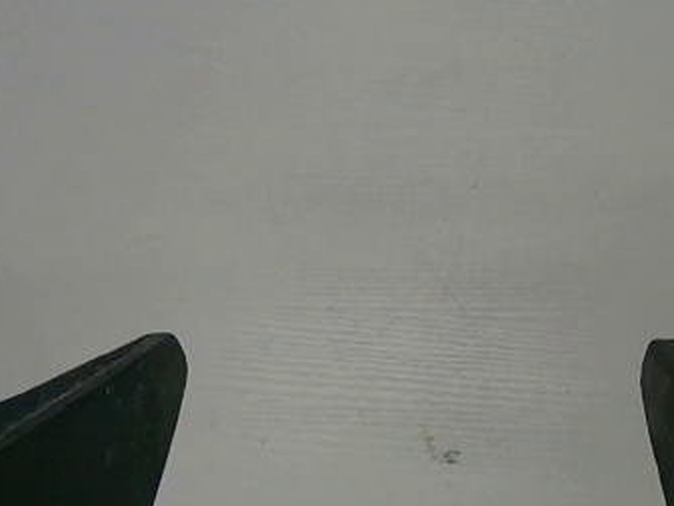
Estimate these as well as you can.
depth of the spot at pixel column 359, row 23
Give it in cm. Somewhere near 40.7 cm.
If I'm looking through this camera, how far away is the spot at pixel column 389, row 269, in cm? It's 37.0 cm away.
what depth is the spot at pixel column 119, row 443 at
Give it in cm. 12.6 cm from the camera.
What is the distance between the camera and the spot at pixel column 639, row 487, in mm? Roughly 328 mm.
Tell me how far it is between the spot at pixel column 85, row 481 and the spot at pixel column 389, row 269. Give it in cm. My estimate is 26.3 cm.
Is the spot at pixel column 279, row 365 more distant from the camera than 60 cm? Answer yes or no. No
